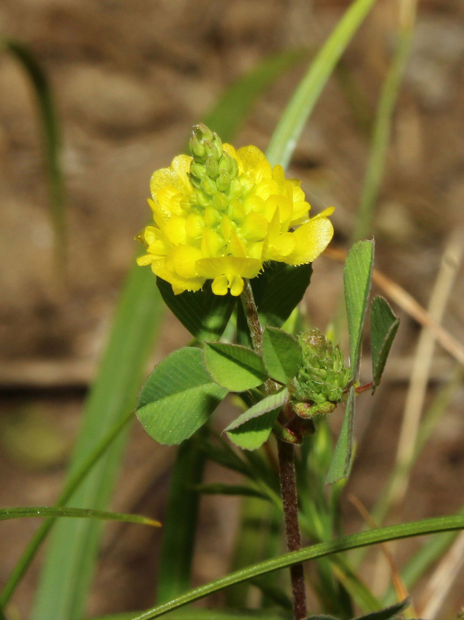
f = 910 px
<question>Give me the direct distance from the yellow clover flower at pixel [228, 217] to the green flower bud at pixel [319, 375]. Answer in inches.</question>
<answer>0.5</answer>
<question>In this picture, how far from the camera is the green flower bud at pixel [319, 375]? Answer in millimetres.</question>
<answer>63</answer>
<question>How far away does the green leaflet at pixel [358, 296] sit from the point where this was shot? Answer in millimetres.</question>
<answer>65</answer>
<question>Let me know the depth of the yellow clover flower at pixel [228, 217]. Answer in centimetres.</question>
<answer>6.3</answer>
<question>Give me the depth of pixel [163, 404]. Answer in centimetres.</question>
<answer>6.8</answer>
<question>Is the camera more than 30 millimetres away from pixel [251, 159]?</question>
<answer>Yes.</answer>
